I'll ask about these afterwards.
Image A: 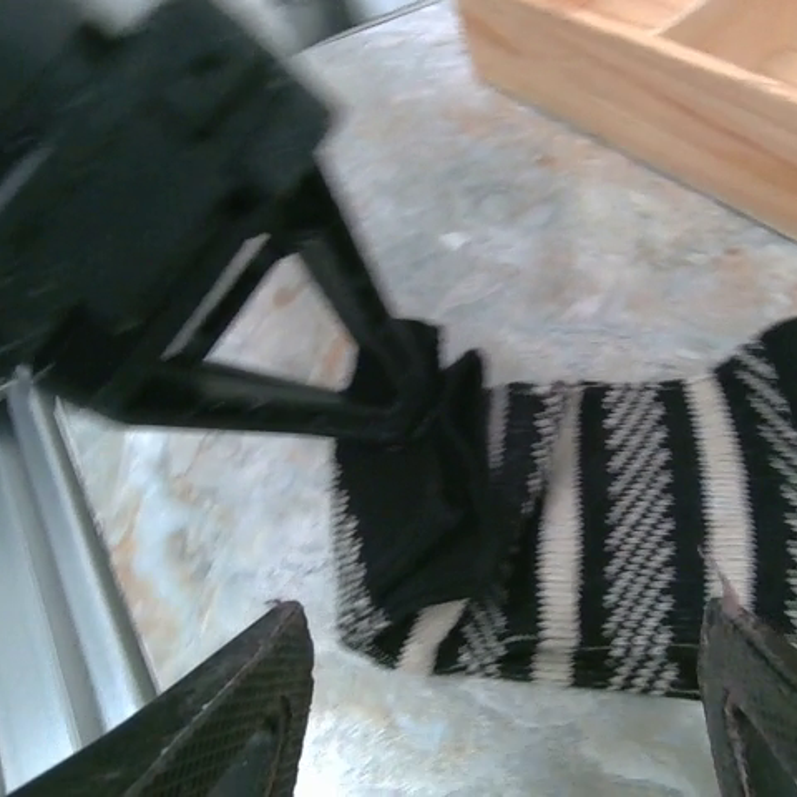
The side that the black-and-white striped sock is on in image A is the right.
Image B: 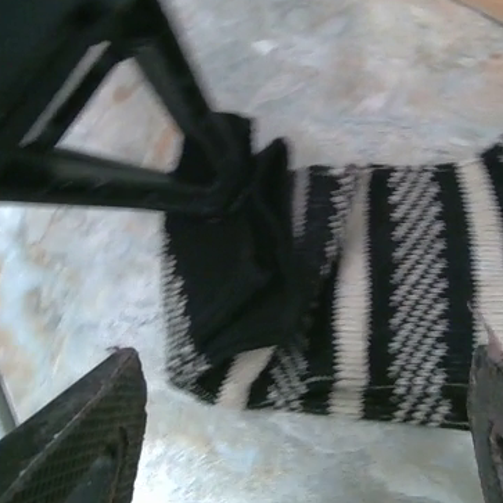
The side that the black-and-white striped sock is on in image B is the right.
